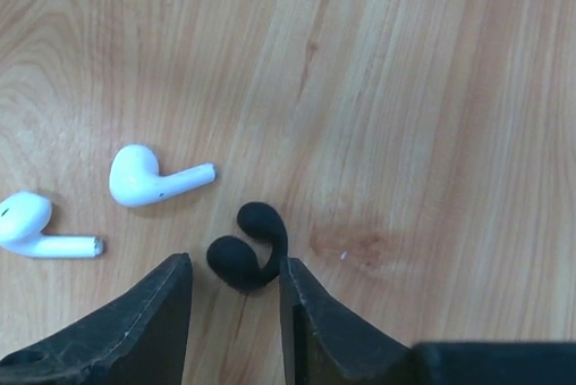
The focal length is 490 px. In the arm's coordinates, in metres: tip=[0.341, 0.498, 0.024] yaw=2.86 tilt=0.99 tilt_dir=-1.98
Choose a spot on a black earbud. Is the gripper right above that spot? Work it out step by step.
Black earbud: pixel (231, 258)
Spot straight below the gripper: (233, 269)
Gap right in the image ≈ -0.001 m
Gap up in the image ≈ 0.003 m
Image right, in the arm's axes = (cos(yaw), sin(yaw)) = (cos(2.86), sin(2.86)) = (-0.961, 0.278)
Image up, in the arm's axes = (-sin(yaw), cos(yaw)) = (-0.278, -0.961)
Move = gap right × image right + gap up × image up = -0.001 × (-0.961, 0.278) + 0.003 × (-0.278, -0.961) = (0.000, -0.003) m
New position = tip + move = (0.341, 0.498) + (0.000, -0.003) = (0.341, 0.495) m
Length of the move = √(0.000² + (-0.003)²) = 0.003 m
Lined up (within 0.02 m)? 0.003 < 0.02, so yes
